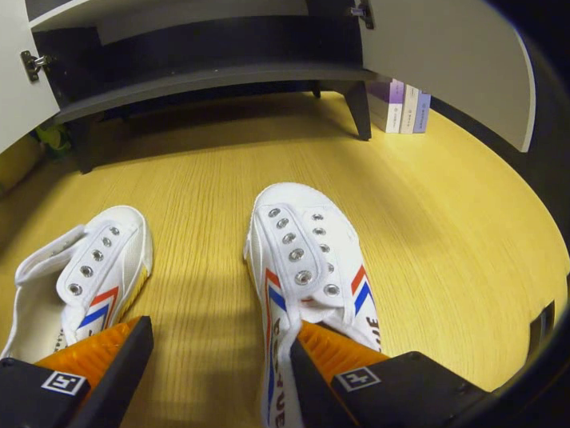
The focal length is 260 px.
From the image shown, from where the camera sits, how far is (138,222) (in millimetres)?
200

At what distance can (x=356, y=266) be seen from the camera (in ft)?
0.55

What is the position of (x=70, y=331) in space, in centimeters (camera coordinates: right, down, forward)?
(-12.3, 8.7, 9.9)

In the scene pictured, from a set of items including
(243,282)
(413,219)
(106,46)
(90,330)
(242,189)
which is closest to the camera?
(90,330)

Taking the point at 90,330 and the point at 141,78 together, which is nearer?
the point at 90,330

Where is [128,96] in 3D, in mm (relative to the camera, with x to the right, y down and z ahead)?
(-186, -173, 245)

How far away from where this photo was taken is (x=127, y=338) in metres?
0.10

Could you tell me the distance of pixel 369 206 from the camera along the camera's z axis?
0.28 meters

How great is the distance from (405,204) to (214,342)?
0.25 m

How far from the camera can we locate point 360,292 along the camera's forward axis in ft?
0.49

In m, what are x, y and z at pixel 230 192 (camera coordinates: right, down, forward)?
(-0.063, -0.029, 0.292)

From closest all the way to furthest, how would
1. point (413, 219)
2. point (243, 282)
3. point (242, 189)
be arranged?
point (243, 282)
point (413, 219)
point (242, 189)

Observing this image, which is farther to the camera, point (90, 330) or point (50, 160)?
point (50, 160)

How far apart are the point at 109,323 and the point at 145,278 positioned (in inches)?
2.43

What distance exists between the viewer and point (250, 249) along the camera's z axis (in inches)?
7.73

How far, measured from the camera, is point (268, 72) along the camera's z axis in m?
0.27

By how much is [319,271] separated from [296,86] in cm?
56.0

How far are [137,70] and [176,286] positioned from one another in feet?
1.79

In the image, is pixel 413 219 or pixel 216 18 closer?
pixel 413 219

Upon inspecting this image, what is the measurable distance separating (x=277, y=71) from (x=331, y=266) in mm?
263

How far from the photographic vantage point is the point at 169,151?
367mm

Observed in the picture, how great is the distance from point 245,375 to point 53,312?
157 mm

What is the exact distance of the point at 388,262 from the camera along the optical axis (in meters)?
0.22
